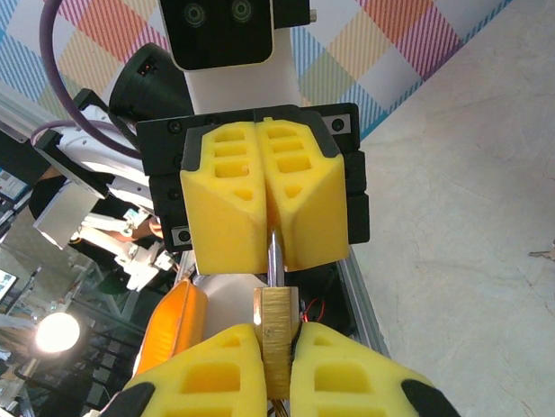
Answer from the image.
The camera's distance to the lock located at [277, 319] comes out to 77 mm.
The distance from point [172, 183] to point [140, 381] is 108 mm.
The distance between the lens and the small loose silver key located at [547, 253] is 311 mm.
